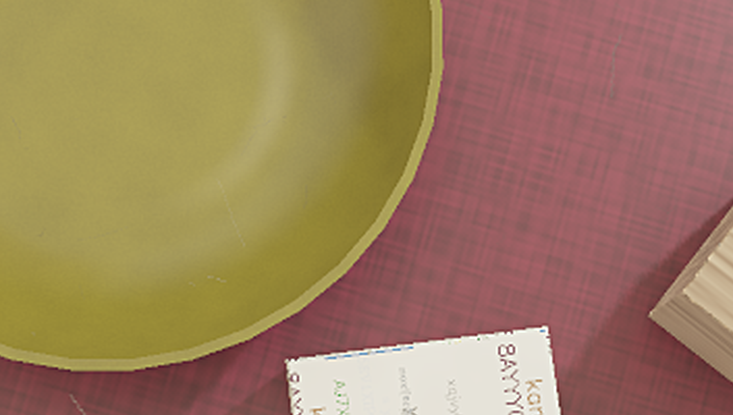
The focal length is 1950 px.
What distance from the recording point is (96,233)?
57.6 centimetres

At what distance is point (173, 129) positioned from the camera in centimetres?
58.3

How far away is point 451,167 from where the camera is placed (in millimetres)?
588

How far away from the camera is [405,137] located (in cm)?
55.1

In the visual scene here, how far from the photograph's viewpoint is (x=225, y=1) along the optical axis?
1.936 feet

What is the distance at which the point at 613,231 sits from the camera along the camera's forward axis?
586mm

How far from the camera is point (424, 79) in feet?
1.810
